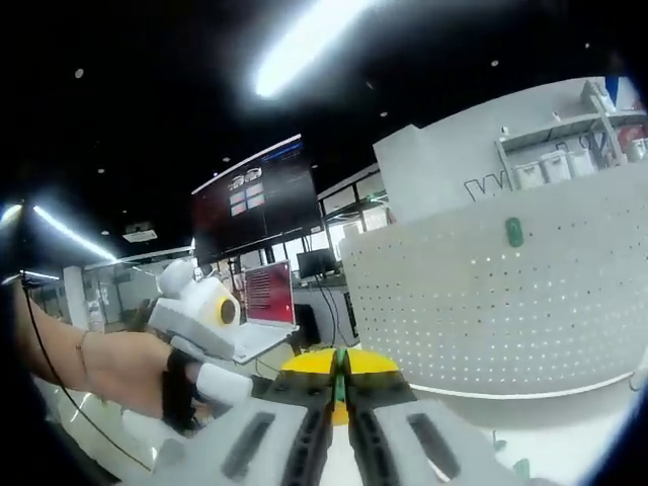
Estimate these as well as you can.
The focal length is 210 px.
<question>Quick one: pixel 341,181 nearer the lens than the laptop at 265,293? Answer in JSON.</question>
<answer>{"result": false}</answer>
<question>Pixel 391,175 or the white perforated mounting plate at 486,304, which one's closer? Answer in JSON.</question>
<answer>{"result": "white perforated mounting plate at 486,304"}</answer>
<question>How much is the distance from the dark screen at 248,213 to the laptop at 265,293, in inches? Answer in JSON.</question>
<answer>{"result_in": 12.8}</answer>
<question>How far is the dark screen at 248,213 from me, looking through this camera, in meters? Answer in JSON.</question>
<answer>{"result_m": 0.718}</answer>
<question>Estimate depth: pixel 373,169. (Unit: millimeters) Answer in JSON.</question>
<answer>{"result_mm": 3813}</answer>
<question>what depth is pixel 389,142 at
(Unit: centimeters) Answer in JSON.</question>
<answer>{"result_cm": 282.3}</answer>
